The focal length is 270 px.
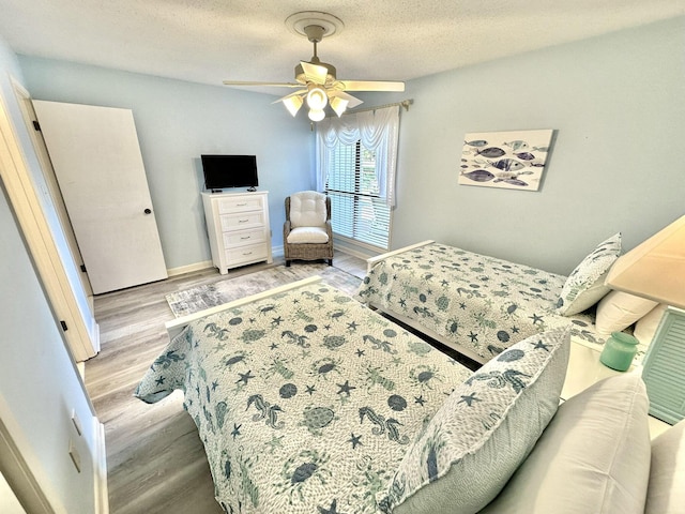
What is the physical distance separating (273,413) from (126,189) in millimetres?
3184

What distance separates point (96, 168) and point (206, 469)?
304cm

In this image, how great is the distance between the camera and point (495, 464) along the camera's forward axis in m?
0.57

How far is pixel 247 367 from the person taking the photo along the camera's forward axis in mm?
1196

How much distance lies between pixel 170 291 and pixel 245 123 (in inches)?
93.3

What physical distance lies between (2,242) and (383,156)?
3.35 meters

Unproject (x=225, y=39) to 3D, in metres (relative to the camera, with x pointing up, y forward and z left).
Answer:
(1.64, 2.05, 0.88)

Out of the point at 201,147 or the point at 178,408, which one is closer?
the point at 178,408

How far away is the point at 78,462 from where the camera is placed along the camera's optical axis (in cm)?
109

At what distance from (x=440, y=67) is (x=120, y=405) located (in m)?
3.79

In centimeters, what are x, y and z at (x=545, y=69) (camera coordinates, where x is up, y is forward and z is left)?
(152, 221, -164)

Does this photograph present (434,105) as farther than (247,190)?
No

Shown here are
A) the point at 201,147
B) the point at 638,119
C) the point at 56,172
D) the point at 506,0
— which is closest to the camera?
the point at 506,0

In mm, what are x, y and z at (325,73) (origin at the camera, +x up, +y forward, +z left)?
(1088, 1616, 98)

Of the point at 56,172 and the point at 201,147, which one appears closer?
the point at 56,172

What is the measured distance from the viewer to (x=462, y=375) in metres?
1.17

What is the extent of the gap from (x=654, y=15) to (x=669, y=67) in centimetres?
33

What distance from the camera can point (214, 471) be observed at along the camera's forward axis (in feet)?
3.44

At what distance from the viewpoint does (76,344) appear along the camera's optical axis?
2.03m

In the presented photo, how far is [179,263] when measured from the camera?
359cm

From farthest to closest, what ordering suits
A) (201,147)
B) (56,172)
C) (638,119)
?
(201,147)
(56,172)
(638,119)

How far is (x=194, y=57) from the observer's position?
7.88ft

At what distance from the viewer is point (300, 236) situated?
3.72 m
